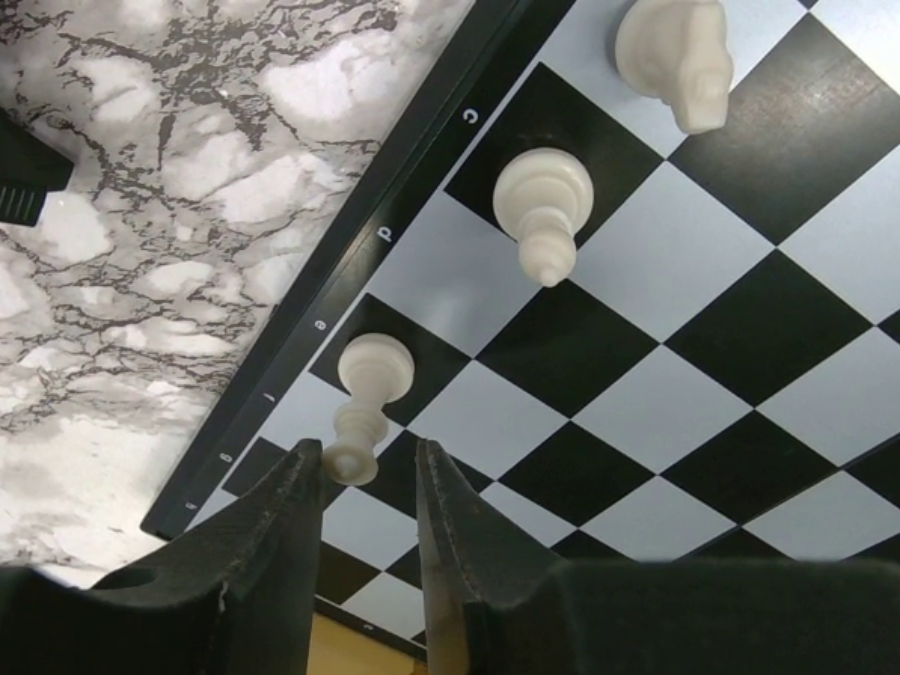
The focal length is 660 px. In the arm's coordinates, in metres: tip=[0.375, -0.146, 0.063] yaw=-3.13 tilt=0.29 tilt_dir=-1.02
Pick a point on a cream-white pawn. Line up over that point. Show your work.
Cream-white pawn: at (374, 365)
Going straight down, the gripper lands at: (375, 429)
Error right in the picture ~ -0.003 m
Error up in the picture ~ 0.009 m
Picture right, in the arm's axes = (cos(yaw), sin(yaw)) = (cos(-3.13), sin(-3.13)) = (-1.000, -0.012)
Picture up, in the arm's axes = (-sin(yaw), cos(yaw)) = (0.012, -1.000)
Move = error right * picture right + error up * picture up = -0.003 * (-1.000, -0.012) + 0.009 * (0.012, -1.000) = (0.003, -0.009) m
Goal = tip + move = (0.375, -0.146) + (0.003, -0.009) = (0.378, -0.155) m
Distance to move = sqrt(0.003**2 + (-0.009)**2) = 0.009 m
Lined up to begin with (within 0.02 m)? 0.009 < 0.02, so yes
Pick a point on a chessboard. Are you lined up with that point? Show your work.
Chessboard: at (753, 395)
Going straight down, the gripper lands at: (375, 429)
Error right in the picture ~ 0.090 m
Error up in the picture ~ 0.005 m
Picture right, in the arm's axes = (cos(yaw), sin(yaw)) = (cos(-3.13), sin(-3.13)) = (-1.000, -0.012)
Picture up, in the arm's axes = (-sin(yaw), cos(yaw)) = (0.012, -1.000)
Move = error right * picture right + error up * picture up = 0.090 * (-1.000, -0.012) + 0.005 * (0.012, -1.000) = (-0.090, -0.006) m
Goal = tip + move = (0.375, -0.146) + (-0.090, -0.006) = (0.285, -0.152) m
Distance to move = sqrt((-0.090)**2 + (-0.006)**2) = 0.090 m
Lined up (within 0.02 m)? 0.090 >= 0.02, so no
